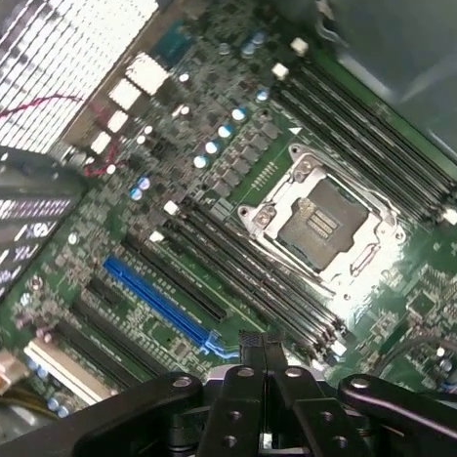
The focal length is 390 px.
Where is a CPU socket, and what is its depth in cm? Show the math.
Position in the image: (320, 223)
Endpoints: (273, 188), (384, 268)
Size in pixels = sqrt((384 - 273)^2 + (268 - 188)^2) = 137 px
Real size ≈ 9.7 cm
Distance = focal length * real size / size in pixels = 390 * 9.7 / 137 = 27.6 cm
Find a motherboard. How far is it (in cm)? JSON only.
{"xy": [269, 200], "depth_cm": 27.0}
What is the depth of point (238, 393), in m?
0.095
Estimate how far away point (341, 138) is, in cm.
26.7
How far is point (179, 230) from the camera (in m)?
0.269
